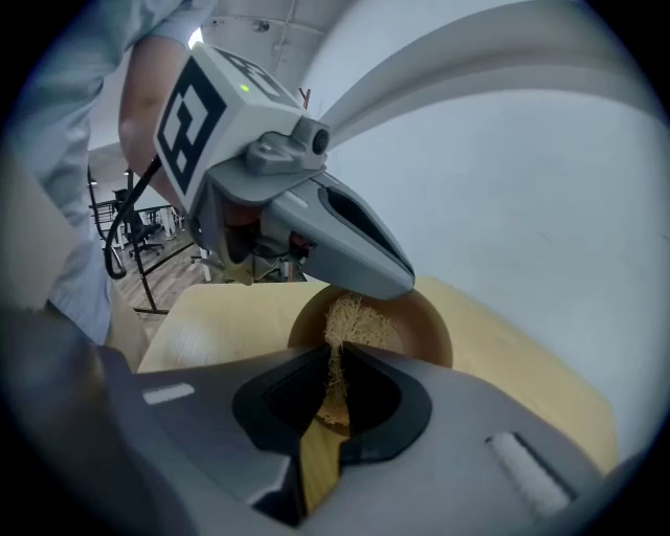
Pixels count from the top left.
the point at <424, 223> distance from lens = 18.2 inches.
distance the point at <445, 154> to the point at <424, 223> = 8.8 inches.
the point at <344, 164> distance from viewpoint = 34.2 inches.
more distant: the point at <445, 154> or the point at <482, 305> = The point at <445, 154>.
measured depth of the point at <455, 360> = 6.4 inches.
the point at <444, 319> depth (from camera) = 9.6 inches.
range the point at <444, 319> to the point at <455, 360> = 3.7 inches.
